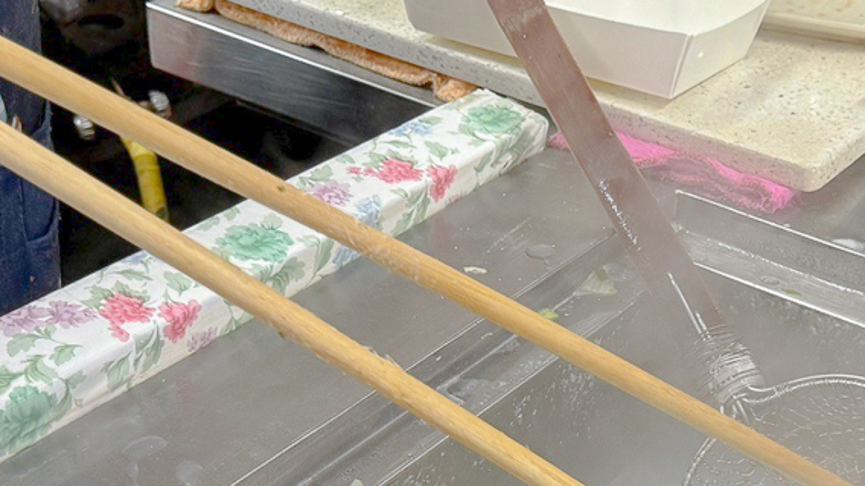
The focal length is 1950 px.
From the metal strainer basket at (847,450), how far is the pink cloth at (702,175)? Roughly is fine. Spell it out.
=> seventeen centimetres
